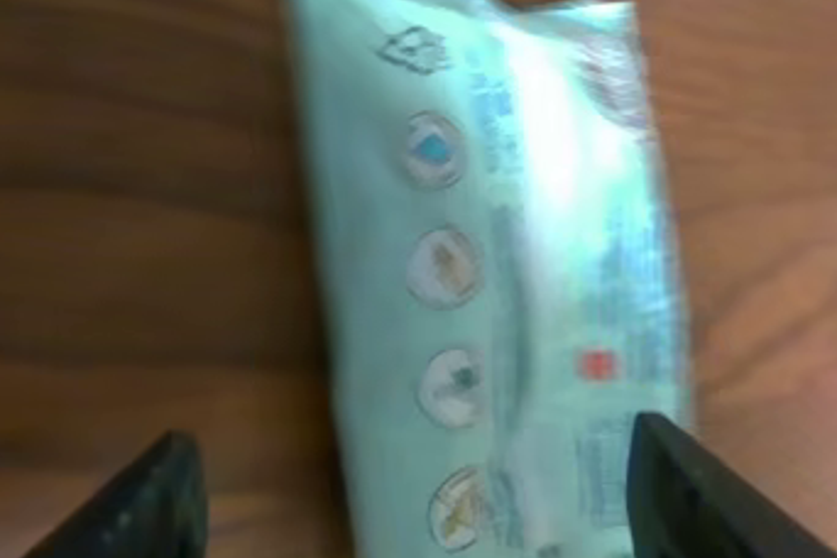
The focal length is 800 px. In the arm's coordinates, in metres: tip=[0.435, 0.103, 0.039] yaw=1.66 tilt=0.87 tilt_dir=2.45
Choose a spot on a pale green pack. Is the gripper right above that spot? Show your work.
Pale green pack: pixel (485, 157)
Spot straight below the gripper: (215, 443)
Gap right in the image: about 0.034 m
Gap up in the image: about 0.047 m
Image right, in the arm's axes = (cos(yaw), sin(yaw)) = (cos(1.66), sin(1.66)) = (-0.089, 0.996)
Image up, in the arm's axes = (-sin(yaw), cos(yaw)) = (-0.996, -0.089)
Move = gap right * image right + gap up * image up = 0.034 * (-0.089, 0.996) + 0.047 * (-0.996, -0.089) = (-0.050, 0.030) m
New position = tip + move = (0.435, 0.103) + (-0.050, 0.030) = (0.385, 0.133) m
Length of the move = sqrt((-0.050)^2 + 0.030^2) = 0.058 m
Lined up (within 0.02 m)? 0.058 >= 0.02, so no
